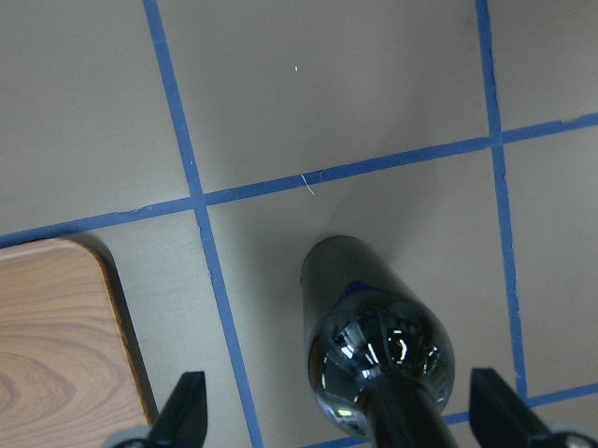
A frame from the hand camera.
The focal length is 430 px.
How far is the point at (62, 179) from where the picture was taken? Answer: 33.6 cm
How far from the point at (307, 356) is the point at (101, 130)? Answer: 24.3 cm
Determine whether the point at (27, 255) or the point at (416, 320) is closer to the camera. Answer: the point at (416, 320)
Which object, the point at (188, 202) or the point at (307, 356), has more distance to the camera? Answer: the point at (188, 202)
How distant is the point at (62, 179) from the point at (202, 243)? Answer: 11.8 cm
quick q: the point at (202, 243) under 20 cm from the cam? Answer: no
